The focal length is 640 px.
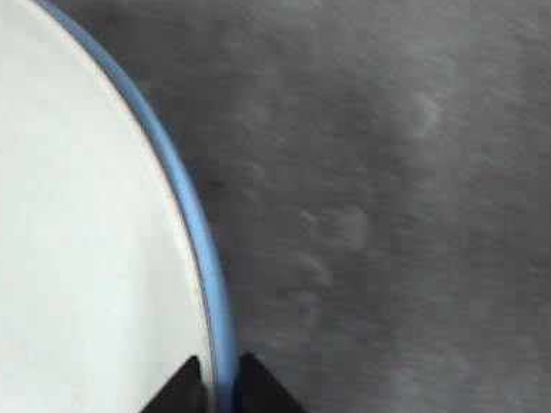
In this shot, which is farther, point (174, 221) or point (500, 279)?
point (500, 279)

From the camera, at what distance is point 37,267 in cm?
14.4

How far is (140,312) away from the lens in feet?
0.441

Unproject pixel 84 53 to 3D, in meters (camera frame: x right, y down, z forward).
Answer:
(-0.039, -0.031, 0.128)

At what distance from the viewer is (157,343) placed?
131 mm

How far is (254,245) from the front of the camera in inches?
8.55

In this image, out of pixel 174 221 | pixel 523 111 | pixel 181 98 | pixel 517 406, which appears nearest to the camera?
pixel 174 221

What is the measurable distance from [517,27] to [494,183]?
0.053 meters

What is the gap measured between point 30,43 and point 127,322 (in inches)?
2.58

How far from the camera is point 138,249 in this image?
13.5 centimetres

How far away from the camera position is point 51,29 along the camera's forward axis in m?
0.133

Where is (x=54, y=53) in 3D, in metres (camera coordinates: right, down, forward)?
(-0.048, -0.034, 0.138)

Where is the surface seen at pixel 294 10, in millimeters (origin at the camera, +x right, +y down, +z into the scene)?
(6, -71, 236)

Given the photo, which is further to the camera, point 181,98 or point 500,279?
point 181,98

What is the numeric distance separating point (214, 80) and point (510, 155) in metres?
0.104

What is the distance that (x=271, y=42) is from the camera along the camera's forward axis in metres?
0.235

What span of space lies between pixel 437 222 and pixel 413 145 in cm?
2.7

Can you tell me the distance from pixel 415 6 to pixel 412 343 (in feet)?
0.374

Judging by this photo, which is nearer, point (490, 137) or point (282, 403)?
point (282, 403)

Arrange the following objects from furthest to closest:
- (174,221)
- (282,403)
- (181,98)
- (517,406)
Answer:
(181,98), (517,406), (174,221), (282,403)

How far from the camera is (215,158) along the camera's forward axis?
228 millimetres

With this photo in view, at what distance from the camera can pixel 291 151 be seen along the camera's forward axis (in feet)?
0.732

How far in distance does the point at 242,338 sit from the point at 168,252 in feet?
0.287
